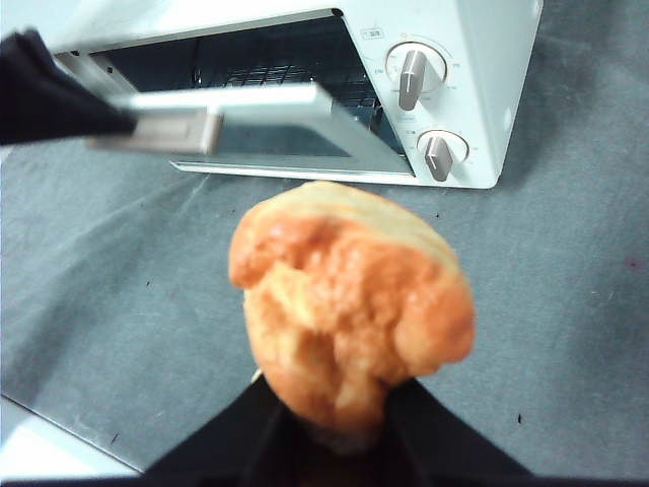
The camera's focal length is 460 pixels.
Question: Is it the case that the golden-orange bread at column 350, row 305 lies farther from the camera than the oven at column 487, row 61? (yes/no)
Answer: No

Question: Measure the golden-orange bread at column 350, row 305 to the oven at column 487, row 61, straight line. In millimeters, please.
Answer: About 249 mm

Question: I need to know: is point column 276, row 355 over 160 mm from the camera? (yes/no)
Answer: No

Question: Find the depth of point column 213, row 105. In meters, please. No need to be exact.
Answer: About 0.28 m

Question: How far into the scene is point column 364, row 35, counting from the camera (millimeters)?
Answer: About 261 mm

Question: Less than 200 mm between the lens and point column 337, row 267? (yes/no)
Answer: Yes

